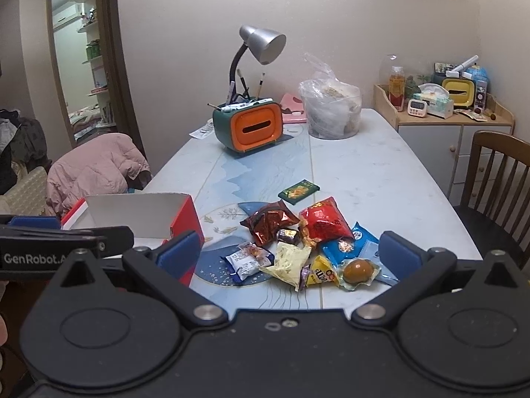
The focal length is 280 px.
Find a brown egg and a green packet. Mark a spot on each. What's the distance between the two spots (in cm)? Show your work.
Brown egg: pixel (359, 271), depth: about 38.3 cm
Green packet: pixel (303, 189), depth: about 63.0 cm
Difference in the image plane: about 12.8 cm
Depth difference = 63.0 - 38.3 = 24.7 cm
Total distance = sqrt(difference in the image plane^2 + depth difference^2) = sqrt(12.8^2 + 24.7^2) = 27.8 cm
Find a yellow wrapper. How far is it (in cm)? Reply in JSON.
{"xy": [289, 261], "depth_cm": 40.2}
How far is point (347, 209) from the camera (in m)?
0.566
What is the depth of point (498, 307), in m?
0.048
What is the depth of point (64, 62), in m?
2.515
